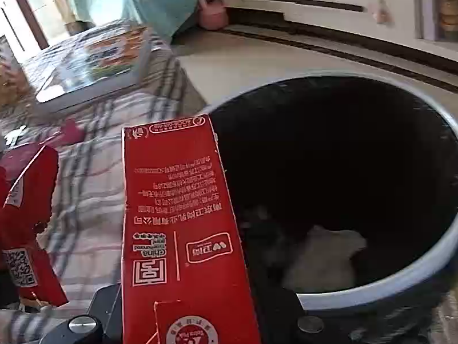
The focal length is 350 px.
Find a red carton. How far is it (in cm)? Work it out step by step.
Position in the image: (184, 232)
Endpoints: (122, 266), (241, 246)
Size in pixels = sqrt((241 - 122)**2 + (266 - 246)**2) = 121 px
True size ~ 3.1 cm
Distance = focal length * true size / size in pixels = 350 * 3.1 / 121 = 9.0 cm
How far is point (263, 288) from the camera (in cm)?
9.1
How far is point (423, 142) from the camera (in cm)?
21.2
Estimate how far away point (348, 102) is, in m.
0.262
